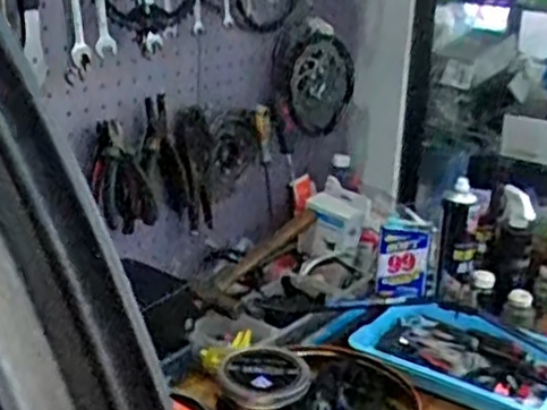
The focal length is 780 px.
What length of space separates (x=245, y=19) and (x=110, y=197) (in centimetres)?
34.8

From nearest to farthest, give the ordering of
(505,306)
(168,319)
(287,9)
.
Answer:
(168,319)
(287,9)
(505,306)

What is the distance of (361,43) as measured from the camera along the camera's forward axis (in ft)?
4.58

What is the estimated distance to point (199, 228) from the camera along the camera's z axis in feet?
4.36

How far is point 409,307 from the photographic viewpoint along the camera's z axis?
4.242ft

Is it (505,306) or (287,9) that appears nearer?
(287,9)

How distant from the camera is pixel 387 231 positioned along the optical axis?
1.39 m

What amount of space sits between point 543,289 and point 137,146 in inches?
31.92

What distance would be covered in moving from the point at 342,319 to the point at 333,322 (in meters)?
0.01

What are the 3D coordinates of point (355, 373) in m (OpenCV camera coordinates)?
(0.122, 0.252, 1.170)

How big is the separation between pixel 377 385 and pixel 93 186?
51.2 cm

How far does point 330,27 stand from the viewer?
53.95 inches

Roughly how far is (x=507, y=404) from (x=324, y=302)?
34.4 cm

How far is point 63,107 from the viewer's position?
1069 millimetres

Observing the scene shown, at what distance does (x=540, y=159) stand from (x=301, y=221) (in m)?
0.49

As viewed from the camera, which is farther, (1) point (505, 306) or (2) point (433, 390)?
(1) point (505, 306)

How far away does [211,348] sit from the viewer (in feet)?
3.94

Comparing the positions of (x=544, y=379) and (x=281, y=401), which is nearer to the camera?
(x=281, y=401)

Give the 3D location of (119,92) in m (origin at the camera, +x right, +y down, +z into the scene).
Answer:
(-0.220, -0.161, 1.123)

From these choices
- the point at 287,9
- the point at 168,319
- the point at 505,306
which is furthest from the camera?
the point at 505,306

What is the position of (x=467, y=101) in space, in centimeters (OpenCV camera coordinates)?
(36.7, -19.6, 147.3)

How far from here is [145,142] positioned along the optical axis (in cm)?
117.7

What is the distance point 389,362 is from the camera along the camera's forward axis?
119.9 centimetres
